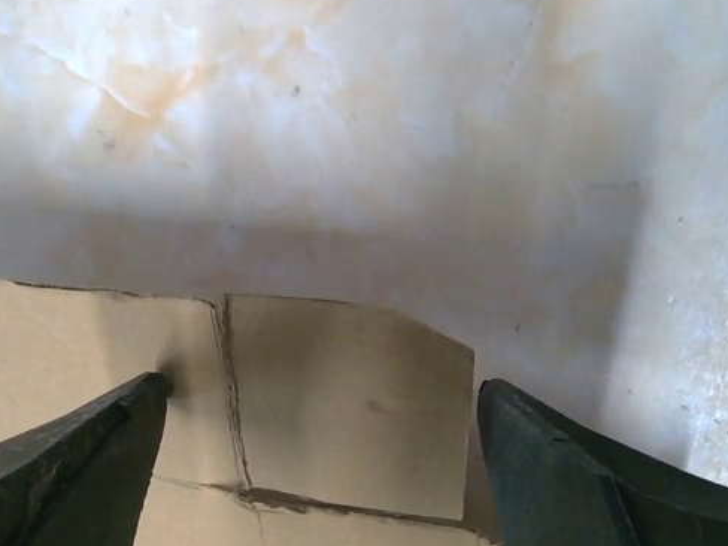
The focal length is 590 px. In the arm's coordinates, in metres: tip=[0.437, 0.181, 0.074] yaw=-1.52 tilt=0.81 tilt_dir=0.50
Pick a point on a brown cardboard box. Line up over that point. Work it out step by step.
Brown cardboard box: pixel (302, 528)
Spot straight below the gripper: (315, 395)
Gap right in the image ≈ -0.007 m
Gap up in the image ≈ -0.042 m
Image right, in the arm's axes = (cos(yaw), sin(yaw)) = (cos(-1.52), sin(-1.52)) = (0.051, -0.999)
Image up, in the arm's axes = (-sin(yaw), cos(yaw)) = (0.999, 0.051)
Move = gap right · image right + gap up · image up = -0.007 · (0.051, -0.999) + (-0.042) · (0.999, 0.051) = (-0.042, 0.005) m
Target = tip + move = (0.437, 0.181) + (-0.042, 0.005) = (0.395, 0.186) m
Length of the move = √((-0.042)² + 0.005²) = 0.042 m
Lined up already (within 0.02 m)? 0.042 ≥ 0.02, so no
